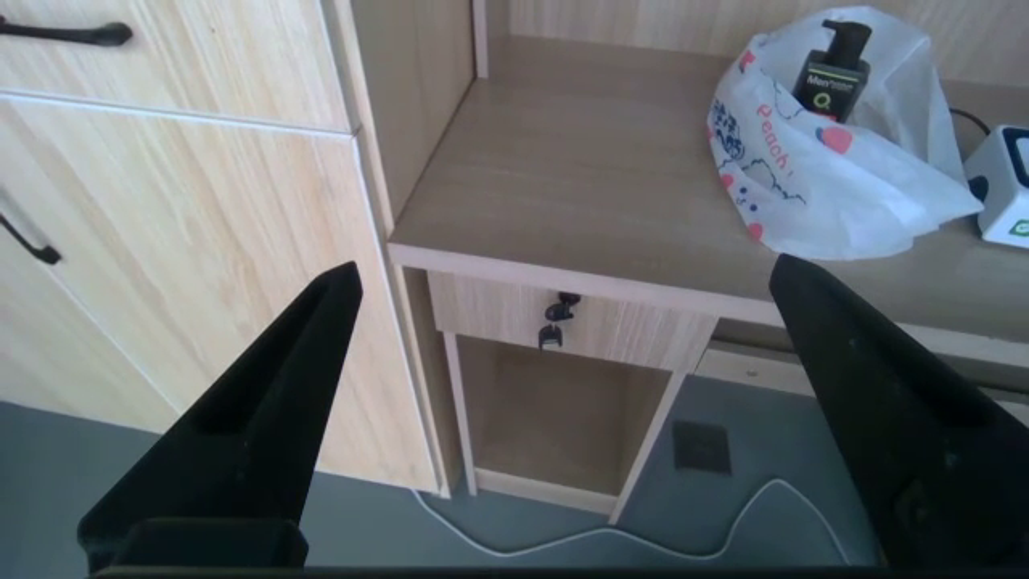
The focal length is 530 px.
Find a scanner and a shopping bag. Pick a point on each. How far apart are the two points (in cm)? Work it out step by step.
Scanner: pixel (1004, 169), depth ≈ 47.4 cm
Shopping bag: pixel (836, 177), depth ≈ 43.3 cm
Difference in the image plane ≈ 17.6 cm
Depth difference = 47.4 − 43.3 = 4.1 cm
Straight-line distance = √(difference in the image plane² + depth difference²) = √(17.6² + 4.1²) = 18.1 cm
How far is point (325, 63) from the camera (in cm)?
35.5
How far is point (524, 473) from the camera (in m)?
0.889
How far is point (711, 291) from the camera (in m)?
0.444
